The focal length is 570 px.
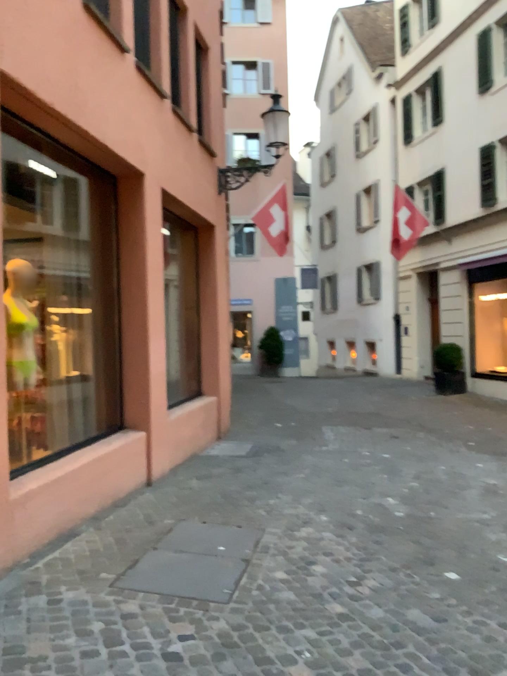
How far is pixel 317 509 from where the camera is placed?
4.75 m

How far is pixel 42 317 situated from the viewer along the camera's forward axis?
15.1ft

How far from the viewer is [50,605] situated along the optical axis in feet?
9.72

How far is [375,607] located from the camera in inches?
124

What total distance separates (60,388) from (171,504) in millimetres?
1350

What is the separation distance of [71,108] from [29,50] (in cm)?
60

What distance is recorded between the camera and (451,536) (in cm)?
436

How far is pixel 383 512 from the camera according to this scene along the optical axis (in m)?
4.77

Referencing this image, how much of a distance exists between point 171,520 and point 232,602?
134 cm

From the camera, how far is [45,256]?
4.65 meters

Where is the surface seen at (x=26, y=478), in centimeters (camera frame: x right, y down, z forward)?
(-140, 91, 351)

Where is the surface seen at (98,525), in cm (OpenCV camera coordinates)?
(-113, 143, 415)

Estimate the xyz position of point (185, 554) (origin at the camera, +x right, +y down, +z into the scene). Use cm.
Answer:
(-45, 148, 375)

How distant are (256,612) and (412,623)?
0.83m

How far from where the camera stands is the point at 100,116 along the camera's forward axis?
4801mm

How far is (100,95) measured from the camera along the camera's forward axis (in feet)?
15.9
